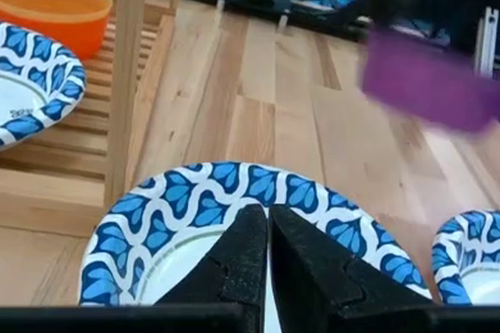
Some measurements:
Question: Compute the x-y correction (end-effector frame, no approach) needed to point the gripper at the orange bowl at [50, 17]. Measure in m.
Answer: 0.174 meters left, 0.043 meters up

Question: How far ahead, along the approach direction, is the orange bowl from the gripper fingers? Measure in m.
Answer: 0.297 meters

